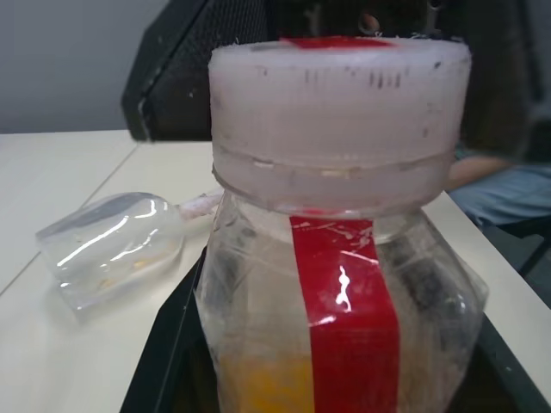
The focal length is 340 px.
Is the spot at pixel (488, 257) farther from the camera than the spot at pixel (529, 195)? no
Can you tell how far the spot at pixel (88, 270) is from the camera? Tell me briefly. Approximately 22.6 centimetres.
Checking: how far is the spot at pixel (91, 234) from my camera right now? Tell me briefly. The camera is 22.7 centimetres from the spot at pixel (91, 234).
The spot at pixel (299, 397) or the spot at pixel (127, 227): which one is nearer the camera? Tell me briefly. The spot at pixel (299, 397) is closer to the camera.
What's the depth of the spot at pixel (126, 293) in this frame? Tell me briefly. 25.2 centimetres or so.
